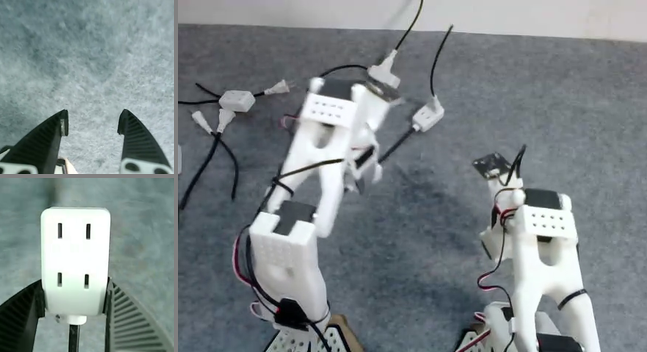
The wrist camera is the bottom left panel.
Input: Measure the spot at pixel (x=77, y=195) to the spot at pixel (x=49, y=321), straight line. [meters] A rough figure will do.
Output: 0.11 m.
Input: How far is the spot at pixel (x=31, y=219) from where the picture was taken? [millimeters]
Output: 138 mm.
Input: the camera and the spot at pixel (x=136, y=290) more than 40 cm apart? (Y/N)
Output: N.
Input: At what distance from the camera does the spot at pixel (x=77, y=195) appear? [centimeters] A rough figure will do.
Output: 13 cm.
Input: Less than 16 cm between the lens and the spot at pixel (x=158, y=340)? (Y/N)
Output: Y.
